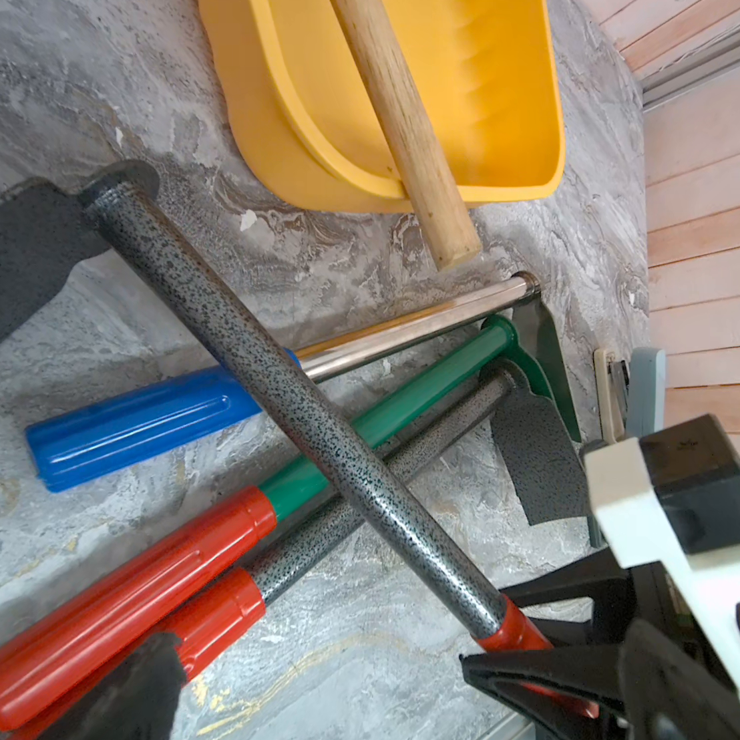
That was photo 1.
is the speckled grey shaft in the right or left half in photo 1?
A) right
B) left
B) left
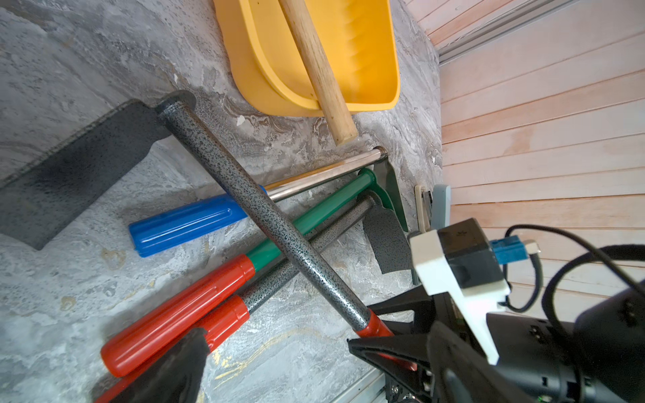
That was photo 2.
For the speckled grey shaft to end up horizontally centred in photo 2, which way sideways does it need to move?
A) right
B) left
A) right
